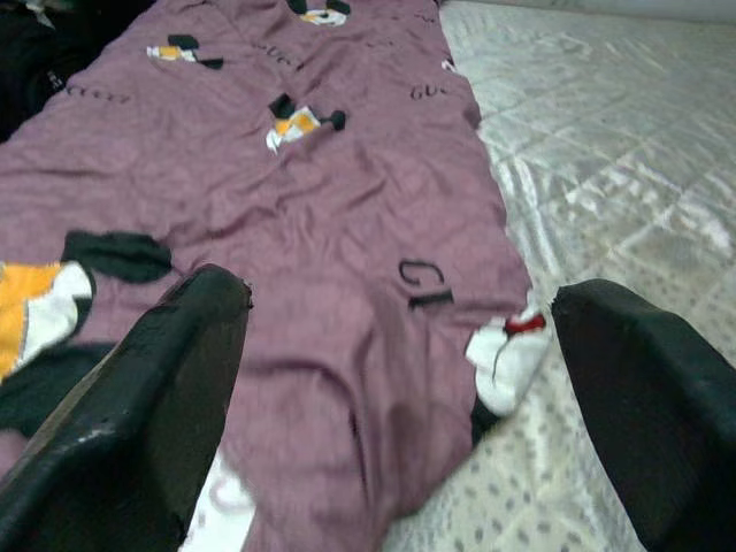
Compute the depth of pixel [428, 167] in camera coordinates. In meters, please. Estimated at 0.539 m.
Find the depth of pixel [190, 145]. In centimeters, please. 59.0 cm, roughly.
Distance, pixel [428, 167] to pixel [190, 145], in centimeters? It's about 30.1 cm.
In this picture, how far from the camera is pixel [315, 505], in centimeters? Looks like 22.3 cm.
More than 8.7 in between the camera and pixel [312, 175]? Yes.
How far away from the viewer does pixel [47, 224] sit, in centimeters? Somewhere near 46.2 cm.
